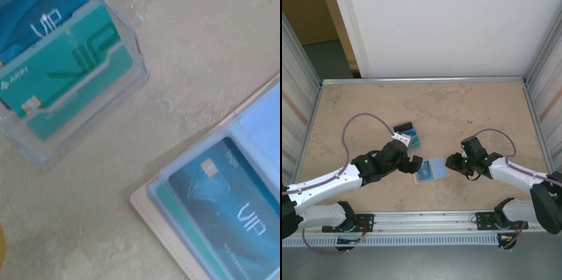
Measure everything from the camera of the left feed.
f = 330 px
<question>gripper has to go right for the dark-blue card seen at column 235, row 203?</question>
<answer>yes</answer>
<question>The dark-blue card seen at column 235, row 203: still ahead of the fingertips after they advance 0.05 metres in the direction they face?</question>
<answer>yes</answer>
